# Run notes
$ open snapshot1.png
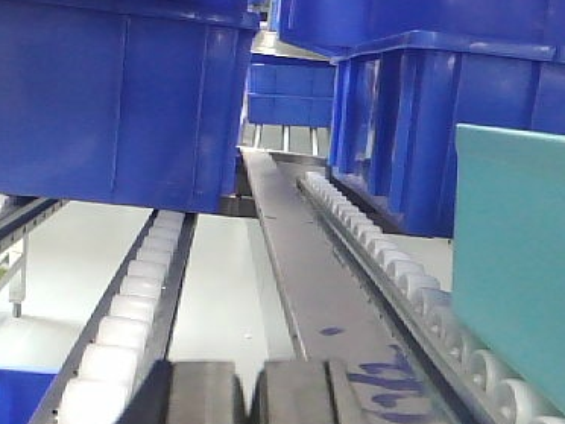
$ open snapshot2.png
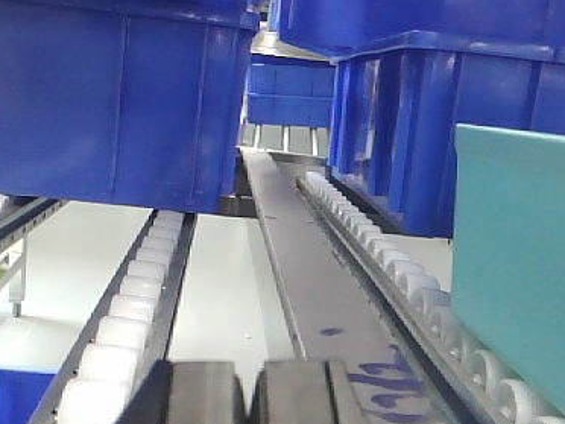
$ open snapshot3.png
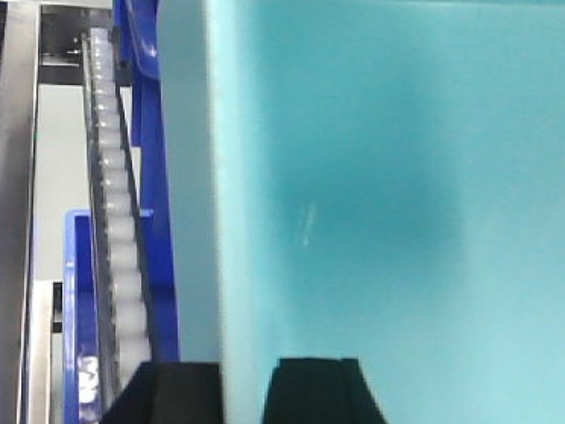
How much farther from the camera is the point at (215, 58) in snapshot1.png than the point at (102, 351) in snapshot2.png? 24.9 cm
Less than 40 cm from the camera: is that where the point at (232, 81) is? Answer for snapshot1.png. no
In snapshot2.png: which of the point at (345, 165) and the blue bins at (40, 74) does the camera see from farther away the point at (345, 165)
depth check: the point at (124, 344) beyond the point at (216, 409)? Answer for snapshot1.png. yes
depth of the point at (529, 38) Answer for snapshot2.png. 81.8 cm
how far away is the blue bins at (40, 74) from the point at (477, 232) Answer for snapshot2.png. 38.3 cm
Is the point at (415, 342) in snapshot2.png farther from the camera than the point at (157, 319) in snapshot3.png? no
